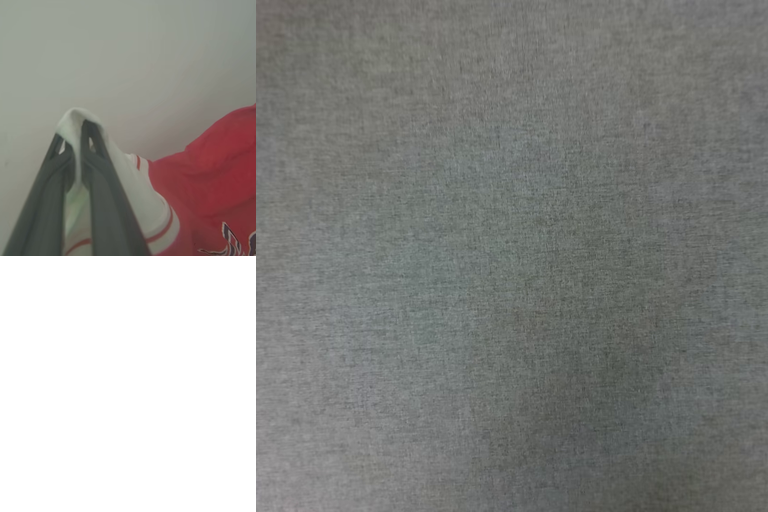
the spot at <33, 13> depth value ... 223 millimeters
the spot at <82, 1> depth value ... 242 millimeters
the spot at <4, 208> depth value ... 287 millimeters
